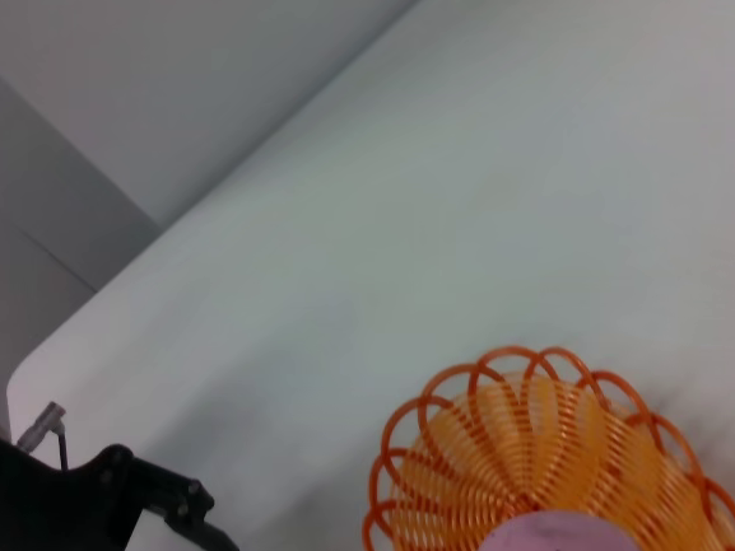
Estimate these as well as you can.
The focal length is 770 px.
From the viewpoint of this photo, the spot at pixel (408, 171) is 58 cm away.
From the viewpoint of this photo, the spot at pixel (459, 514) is 34 cm away.
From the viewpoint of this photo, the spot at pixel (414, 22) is 76 cm away.
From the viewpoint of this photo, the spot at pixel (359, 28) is 81 cm away.
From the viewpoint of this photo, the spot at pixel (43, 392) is 67 cm away.
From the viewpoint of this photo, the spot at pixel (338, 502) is 40 cm away.
